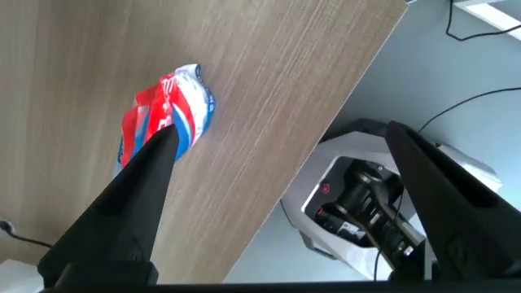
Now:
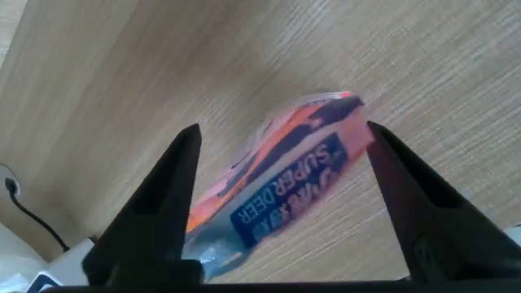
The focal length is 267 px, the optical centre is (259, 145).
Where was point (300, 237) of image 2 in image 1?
[221, 173]
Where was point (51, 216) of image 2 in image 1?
[48, 237]
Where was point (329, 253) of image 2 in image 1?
[244, 177]
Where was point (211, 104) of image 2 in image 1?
[120, 103]
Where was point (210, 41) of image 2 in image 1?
[98, 57]
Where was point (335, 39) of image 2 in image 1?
[178, 25]
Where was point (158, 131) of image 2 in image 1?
[93, 138]
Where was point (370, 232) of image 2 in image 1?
[262, 150]
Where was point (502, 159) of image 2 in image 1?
[313, 67]
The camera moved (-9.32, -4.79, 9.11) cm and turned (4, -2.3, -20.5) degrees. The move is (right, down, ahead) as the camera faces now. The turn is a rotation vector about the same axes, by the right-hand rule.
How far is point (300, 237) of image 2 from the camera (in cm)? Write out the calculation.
Same point in image 1: (221, 173)
Lens distortion: small
Corrected for the turn = (221, 173) rotated by (-4, 2.3, 20.5) degrees = (221, 178)
Parallax in x = 221 − 300 = -79 px
Pixels from centre = 221 − 259 = -38 px
Depth = (focal length × move right − pixels from centre × move ahead) ÷ parallax = (267 × (-9.32) − (-38) × 9.11) ÷ (-79) = (-2488.44 − (-346.18)) ÷ (-79) = -2142.26 ÷ (-79) = 27.1 cm
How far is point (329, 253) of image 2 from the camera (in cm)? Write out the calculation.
Same point in image 1: (244, 177)
Lens distortion: small
Corrected for the turn = (244, 177) rotated by (-4, 2.3, 20.5) degrees = (241, 190)
Parallax in x = 241 − 329 = -88 px
Pixels from centre = 241 − 259 = -18 px
Depth = (focal length × move right − pixels from centre × move ahead) ÷ parallax = (267 × (-9.32) − (-18) × 9.11) ÷ (-88) = (-2488.44 − (-163.98)) ÷ (-88) = -2324.46 ÷ (-88) = 26.4 cm
